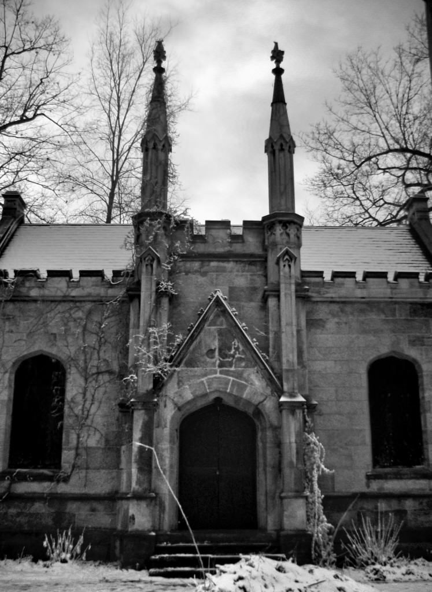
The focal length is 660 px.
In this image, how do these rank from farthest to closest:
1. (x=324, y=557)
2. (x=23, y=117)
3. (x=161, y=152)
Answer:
(x=23, y=117)
(x=161, y=152)
(x=324, y=557)

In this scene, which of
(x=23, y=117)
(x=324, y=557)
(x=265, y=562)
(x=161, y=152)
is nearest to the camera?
(x=265, y=562)

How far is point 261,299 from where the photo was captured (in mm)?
12812

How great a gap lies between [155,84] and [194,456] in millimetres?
7708

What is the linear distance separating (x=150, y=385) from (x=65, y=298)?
272 centimetres

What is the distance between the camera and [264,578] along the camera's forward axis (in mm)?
8617

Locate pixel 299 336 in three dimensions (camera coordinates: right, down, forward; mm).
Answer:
(1592, 763, 12570)

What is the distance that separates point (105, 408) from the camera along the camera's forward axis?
12.6 m

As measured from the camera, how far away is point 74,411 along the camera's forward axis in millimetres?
12531

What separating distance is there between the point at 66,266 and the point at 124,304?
2.17m

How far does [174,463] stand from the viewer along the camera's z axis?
38.6 feet

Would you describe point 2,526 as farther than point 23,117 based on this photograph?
No

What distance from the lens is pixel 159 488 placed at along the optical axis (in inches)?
453

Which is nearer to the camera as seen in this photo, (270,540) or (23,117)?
(270,540)

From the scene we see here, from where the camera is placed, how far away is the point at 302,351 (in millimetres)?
12531

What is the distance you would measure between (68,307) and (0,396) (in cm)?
215

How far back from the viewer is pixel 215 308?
40.5 feet

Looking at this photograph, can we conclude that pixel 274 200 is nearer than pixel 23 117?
Yes

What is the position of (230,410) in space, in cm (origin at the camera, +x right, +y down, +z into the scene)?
(27, 217, 1259)

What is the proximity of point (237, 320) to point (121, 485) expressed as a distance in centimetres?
363

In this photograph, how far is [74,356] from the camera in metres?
12.9

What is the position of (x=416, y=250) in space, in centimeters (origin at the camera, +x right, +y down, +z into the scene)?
(476, -109, 1574)

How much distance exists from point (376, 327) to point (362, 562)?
172 inches
